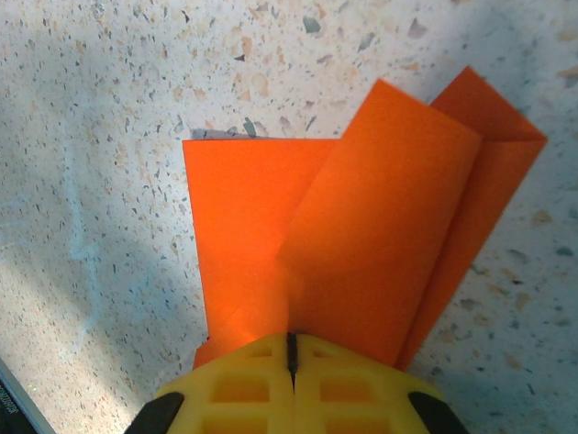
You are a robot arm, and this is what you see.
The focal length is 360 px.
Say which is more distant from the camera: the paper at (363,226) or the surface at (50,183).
the surface at (50,183)
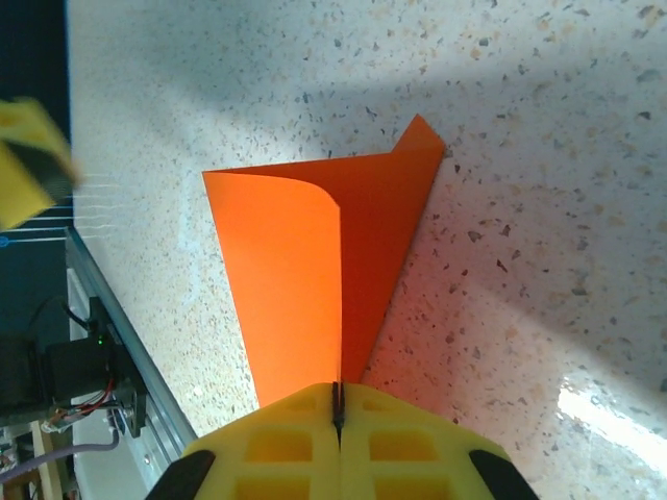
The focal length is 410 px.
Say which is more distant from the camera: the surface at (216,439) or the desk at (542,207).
the desk at (542,207)
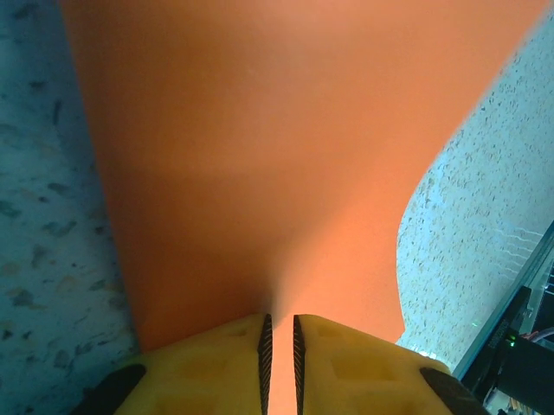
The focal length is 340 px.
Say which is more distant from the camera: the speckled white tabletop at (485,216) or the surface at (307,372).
the speckled white tabletop at (485,216)
